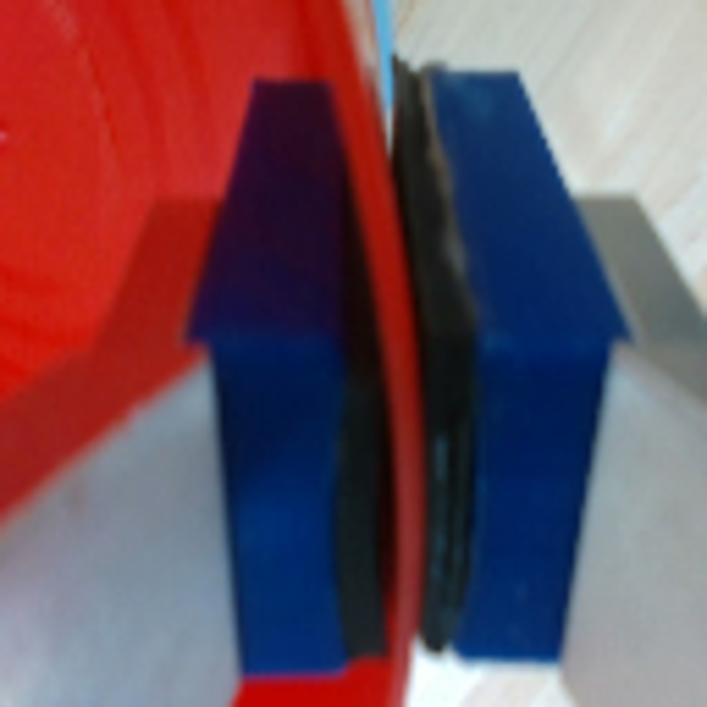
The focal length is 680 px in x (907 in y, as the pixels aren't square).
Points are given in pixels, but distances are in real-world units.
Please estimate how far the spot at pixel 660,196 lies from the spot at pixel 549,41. 8.2 cm
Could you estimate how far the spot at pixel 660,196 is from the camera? 34.1 cm
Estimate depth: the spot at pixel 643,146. 33.5 cm
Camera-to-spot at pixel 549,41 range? 32.0 cm
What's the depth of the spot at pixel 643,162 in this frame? 33.6 cm
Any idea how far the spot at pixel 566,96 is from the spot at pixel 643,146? 4.4 cm
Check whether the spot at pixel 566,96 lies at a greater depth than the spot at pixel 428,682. no
